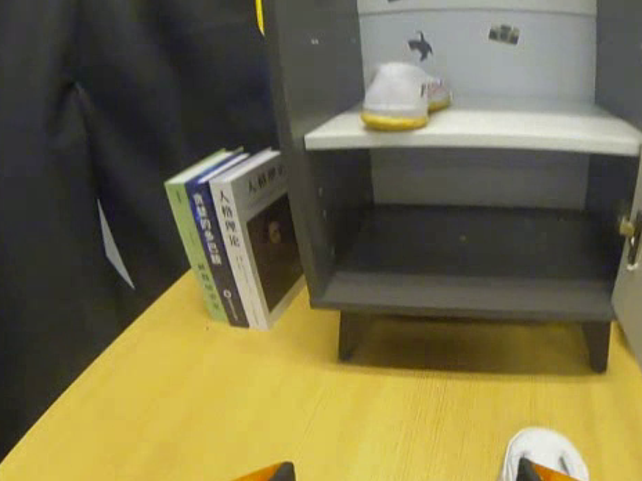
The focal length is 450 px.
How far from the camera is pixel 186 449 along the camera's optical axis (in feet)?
1.507

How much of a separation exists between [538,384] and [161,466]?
1.506 feet

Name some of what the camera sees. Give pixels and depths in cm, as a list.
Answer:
- wooden table (346, 442): 43.6 cm
- dark grey shoe cabinet (472, 42): 56.4 cm
- yellow sole (397, 123): 40.2 cm

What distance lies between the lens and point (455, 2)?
1.787 ft

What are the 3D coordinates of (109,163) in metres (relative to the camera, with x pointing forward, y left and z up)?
(0.816, 0.420, 0.181)

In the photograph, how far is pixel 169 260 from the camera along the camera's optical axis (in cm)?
88.7

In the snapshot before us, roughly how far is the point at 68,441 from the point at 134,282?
1.693 ft

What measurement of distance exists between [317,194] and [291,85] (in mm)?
141

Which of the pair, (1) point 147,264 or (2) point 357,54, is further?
(1) point 147,264

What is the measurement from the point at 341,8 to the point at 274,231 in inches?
14.52

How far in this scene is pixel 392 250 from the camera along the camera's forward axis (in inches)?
22.97

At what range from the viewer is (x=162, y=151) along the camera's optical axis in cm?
80.7

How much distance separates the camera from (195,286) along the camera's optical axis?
0.828 m

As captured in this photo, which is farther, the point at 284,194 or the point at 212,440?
the point at 284,194

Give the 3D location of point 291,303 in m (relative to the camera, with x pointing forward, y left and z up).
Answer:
(0.717, 0.049, -0.113)

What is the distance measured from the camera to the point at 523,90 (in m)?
0.569

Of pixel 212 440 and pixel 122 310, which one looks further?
pixel 122 310

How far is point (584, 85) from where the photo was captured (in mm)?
529
